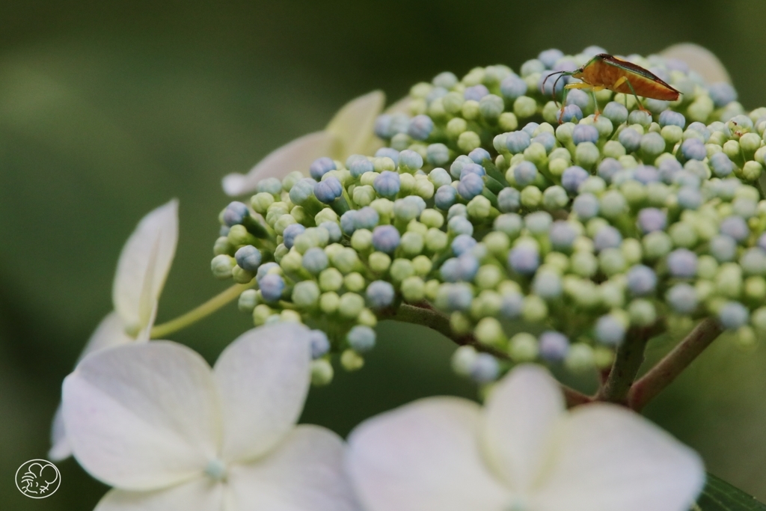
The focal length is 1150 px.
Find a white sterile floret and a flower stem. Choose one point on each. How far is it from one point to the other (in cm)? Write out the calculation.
White sterile floret: pixel (131, 293), depth ≈ 12.6 cm
Flower stem: pixel (200, 311), depth ≈ 12.5 cm
Gap in the image plane ≈ 0.8 cm
Depth gap = 12.6 − 12.5 = 0.1 cm
Total distance = √(gap in the image plane² + depth gap²) = √(0.8² + 0.1²) = 0.8 cm
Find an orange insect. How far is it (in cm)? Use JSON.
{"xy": [614, 81], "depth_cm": 11.3}
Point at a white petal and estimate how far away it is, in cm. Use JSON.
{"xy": [142, 414], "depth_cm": 10.0}
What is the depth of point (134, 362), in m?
0.100
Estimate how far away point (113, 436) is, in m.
0.099
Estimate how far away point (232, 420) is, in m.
0.099
